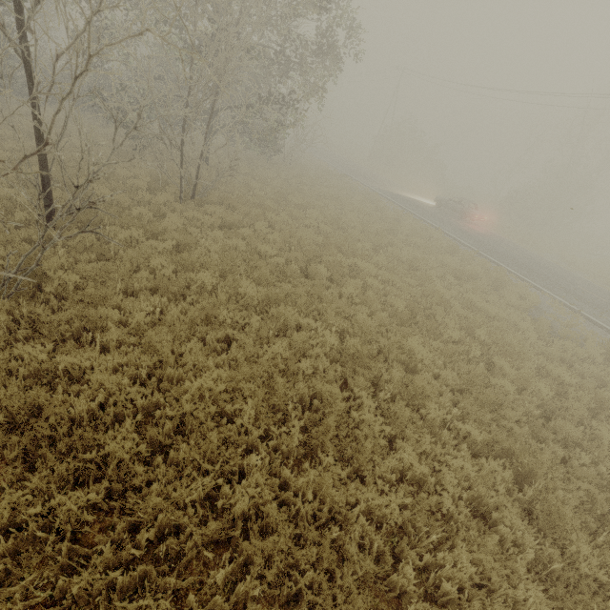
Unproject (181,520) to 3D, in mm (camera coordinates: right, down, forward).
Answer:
(-1311, 2293, 3240)

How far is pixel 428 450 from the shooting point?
489 centimetres

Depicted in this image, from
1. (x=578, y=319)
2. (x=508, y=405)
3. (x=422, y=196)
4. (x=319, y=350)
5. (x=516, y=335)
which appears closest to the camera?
(x=319, y=350)

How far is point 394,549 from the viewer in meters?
3.97

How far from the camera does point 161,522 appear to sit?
335 cm

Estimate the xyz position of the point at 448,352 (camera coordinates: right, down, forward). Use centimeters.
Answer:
(345, 113, 734)

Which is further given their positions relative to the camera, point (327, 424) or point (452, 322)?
point (452, 322)

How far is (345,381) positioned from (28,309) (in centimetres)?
588

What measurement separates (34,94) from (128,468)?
21.0ft

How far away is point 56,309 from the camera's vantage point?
5523 millimetres

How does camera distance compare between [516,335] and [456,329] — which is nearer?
[456,329]

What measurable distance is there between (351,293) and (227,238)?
14.2 ft

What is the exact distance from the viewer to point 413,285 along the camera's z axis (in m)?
10.9

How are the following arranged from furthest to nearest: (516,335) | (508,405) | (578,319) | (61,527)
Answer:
(578,319)
(516,335)
(508,405)
(61,527)

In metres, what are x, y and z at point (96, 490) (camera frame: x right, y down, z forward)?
(-2.34, 2.09, 3.43)

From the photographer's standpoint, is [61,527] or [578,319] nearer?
[61,527]

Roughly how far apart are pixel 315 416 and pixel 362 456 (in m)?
0.90

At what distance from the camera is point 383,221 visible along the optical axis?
56.7 feet

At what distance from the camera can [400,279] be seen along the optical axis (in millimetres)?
11070

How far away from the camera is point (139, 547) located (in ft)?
10.6

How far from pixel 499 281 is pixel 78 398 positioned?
1466 cm

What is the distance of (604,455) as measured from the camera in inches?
232

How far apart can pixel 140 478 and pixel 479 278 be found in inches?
533
